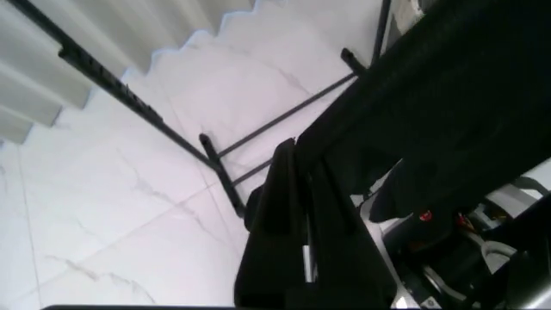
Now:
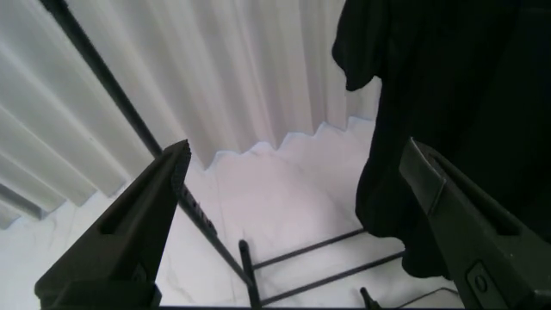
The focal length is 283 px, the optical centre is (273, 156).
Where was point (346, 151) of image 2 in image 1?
[290, 21]
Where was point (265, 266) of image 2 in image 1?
[230, 152]
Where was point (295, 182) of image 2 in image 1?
[243, 65]
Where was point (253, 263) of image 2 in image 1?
[217, 152]
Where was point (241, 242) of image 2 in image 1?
[201, 136]
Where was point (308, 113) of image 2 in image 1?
out of view
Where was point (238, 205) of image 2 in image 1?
[189, 102]
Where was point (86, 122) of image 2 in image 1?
out of view
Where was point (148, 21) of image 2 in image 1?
out of view
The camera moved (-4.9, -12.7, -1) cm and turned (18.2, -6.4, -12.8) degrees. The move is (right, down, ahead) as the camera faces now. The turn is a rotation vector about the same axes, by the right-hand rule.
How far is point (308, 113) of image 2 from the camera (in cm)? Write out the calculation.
Same point in image 1: out of view, so can't triangulate
Estimated depth: about 146.6 cm
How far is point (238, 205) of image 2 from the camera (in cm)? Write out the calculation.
Same point in image 1: (189, 102)
Lens distortion: small
Corrected for the turn = (189, 102) rotated by (-18.2, 6.4, 12.8) degrees = (227, 179)
Parallax in y = 179 - 205 = -26 px
Pixels from centre = 179 - 156 = 23 px
Depth = (focal length * move down - pixels from centre * move ahead) / parallax = (283 * (-12.7) - 23 * (-1)) / (-26) = (-3594.1 - (-23)) / (-26) = -3571.1 / (-26) = 137.3 cm
